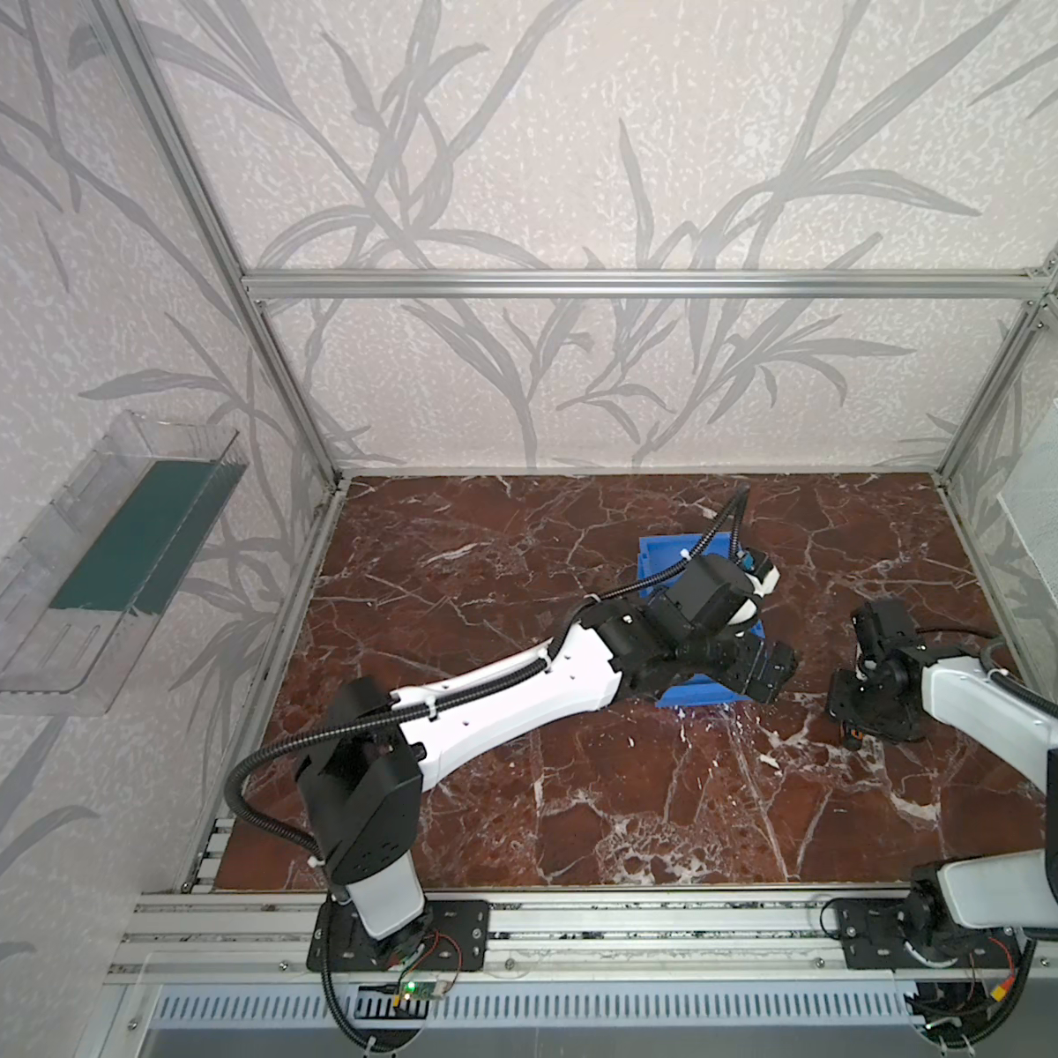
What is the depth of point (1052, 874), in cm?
47.7
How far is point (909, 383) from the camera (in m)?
1.14
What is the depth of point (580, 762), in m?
0.89
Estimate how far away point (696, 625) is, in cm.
59.5
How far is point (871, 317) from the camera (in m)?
1.04
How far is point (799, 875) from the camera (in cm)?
79.8
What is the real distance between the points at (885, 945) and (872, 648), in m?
0.34
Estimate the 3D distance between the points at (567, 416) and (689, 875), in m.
0.76
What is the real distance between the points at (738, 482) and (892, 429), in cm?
30.3
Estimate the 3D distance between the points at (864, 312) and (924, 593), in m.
0.47
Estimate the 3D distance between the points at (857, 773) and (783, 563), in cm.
35.6
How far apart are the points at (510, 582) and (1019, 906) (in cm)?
77.9
